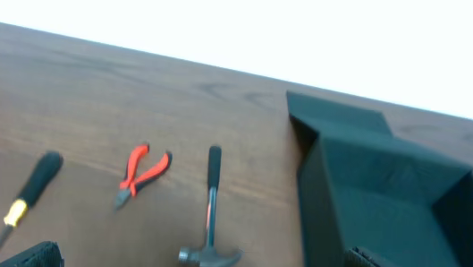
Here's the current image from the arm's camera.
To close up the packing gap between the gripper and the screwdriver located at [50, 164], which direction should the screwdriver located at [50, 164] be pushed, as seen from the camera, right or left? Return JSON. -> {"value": "right"}
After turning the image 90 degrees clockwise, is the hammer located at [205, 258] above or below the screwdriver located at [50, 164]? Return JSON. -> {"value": "below"}
